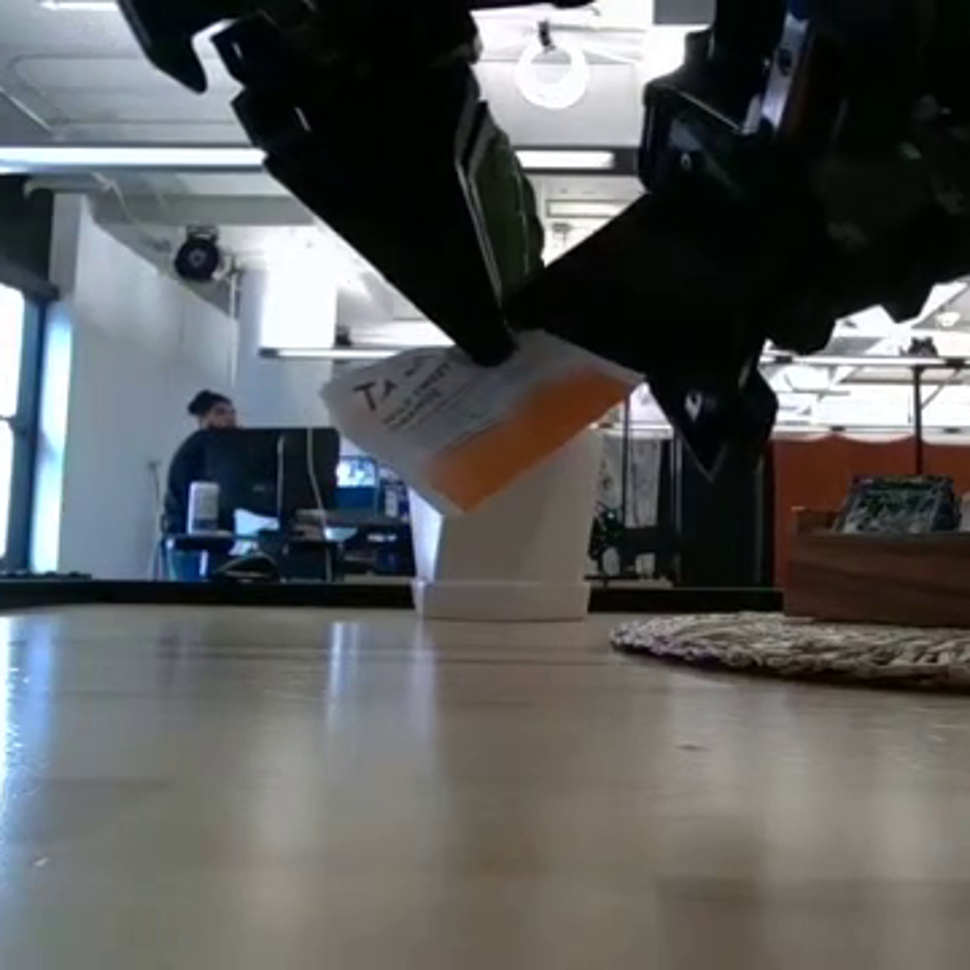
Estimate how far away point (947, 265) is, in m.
0.297
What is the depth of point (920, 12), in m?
0.205
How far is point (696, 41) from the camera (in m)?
0.305
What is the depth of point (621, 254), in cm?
25.8
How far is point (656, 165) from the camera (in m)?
0.337
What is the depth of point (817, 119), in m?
0.250
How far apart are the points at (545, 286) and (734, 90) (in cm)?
10.7
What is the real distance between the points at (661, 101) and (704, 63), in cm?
2.1
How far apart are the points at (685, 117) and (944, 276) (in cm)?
11.0
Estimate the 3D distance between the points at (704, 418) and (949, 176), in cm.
12.3
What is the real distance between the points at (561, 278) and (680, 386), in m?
0.124
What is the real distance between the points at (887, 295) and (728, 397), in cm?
6.4
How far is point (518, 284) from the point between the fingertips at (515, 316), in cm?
1.0
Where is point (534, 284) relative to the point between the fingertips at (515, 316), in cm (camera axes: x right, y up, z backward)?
0.6, 0.8, 0.7
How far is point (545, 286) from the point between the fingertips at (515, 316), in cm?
1.4
